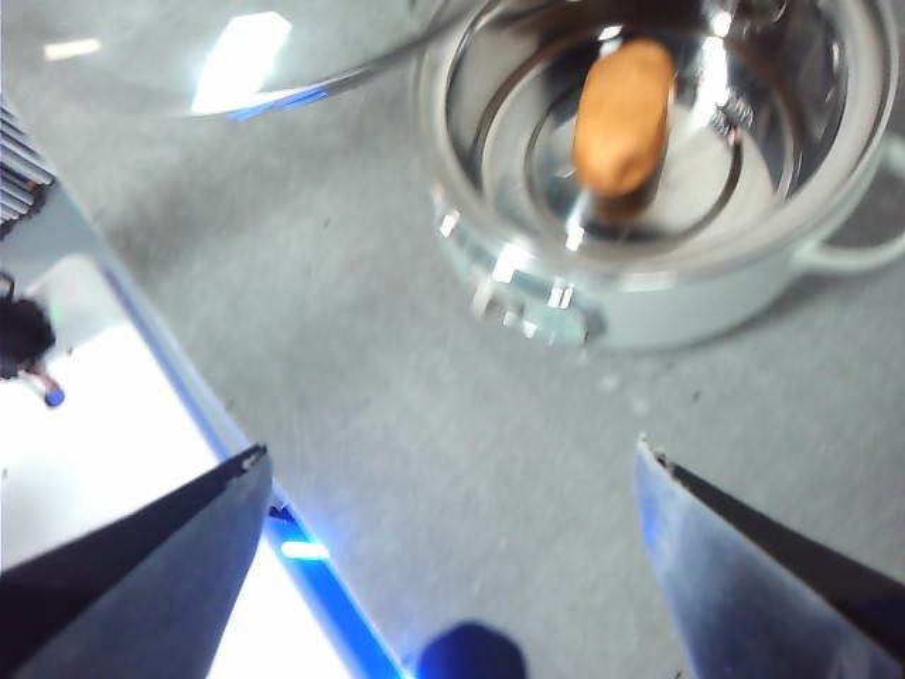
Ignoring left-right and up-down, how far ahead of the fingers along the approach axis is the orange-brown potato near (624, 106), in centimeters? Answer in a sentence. Along the tool axis, the orange-brown potato near (624, 106) sits beyond the tool tip by 26 cm.
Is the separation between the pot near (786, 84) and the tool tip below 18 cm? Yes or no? no
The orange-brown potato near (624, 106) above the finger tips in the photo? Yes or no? Yes.
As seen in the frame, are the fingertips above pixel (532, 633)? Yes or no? Yes.
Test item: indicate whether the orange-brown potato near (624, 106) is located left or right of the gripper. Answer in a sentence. To grasp the orange-brown potato near (624, 106), the jaws have to slide right.
